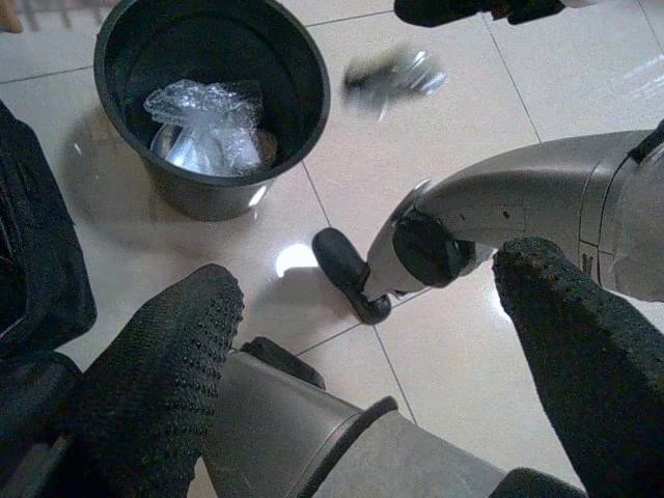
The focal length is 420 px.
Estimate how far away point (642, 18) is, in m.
1.06
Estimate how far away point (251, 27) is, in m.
0.53
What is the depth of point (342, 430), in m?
0.19
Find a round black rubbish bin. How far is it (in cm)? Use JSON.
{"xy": [156, 44], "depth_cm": 52.2}
